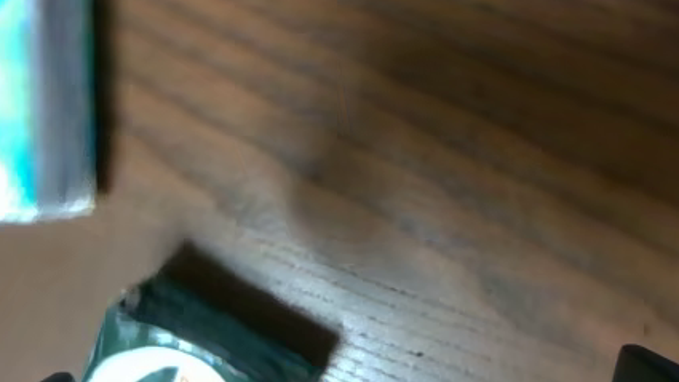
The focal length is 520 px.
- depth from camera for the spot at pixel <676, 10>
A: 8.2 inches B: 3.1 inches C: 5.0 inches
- C: 5.0 inches
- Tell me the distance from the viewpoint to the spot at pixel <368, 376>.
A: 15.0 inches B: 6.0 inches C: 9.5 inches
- B: 6.0 inches
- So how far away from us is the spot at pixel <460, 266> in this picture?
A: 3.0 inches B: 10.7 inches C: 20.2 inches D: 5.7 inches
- D: 5.7 inches
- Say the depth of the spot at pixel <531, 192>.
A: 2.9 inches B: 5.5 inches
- B: 5.5 inches
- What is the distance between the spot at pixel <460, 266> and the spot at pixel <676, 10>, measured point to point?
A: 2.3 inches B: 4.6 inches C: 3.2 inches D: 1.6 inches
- C: 3.2 inches
